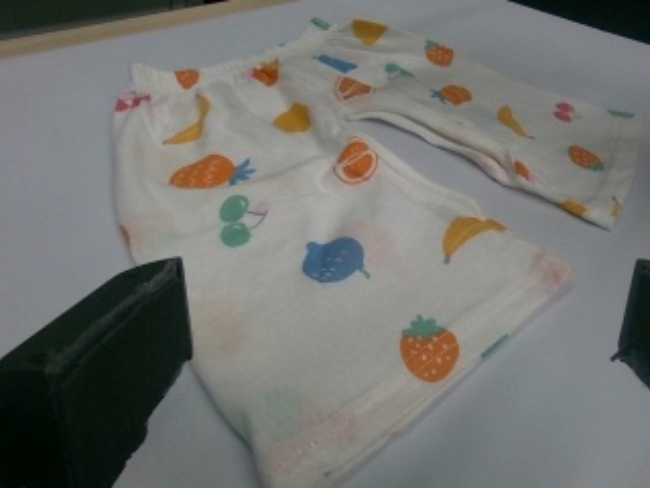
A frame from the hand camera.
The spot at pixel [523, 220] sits 23.2 centimetres from the camera.
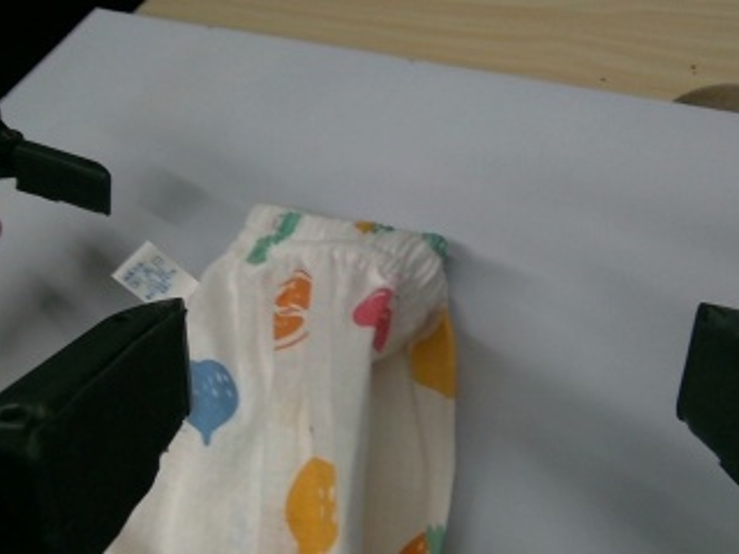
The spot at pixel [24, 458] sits 5.5 centimetres from the camera.
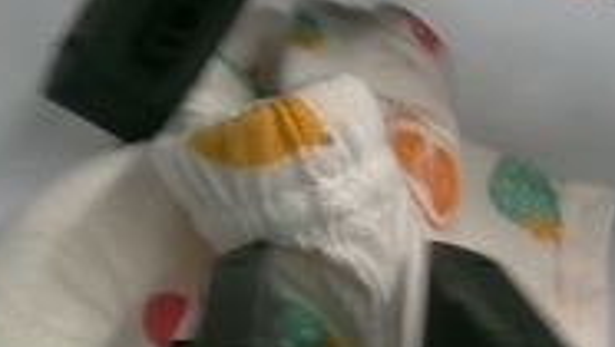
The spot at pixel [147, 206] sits 11.5 centimetres from the camera.
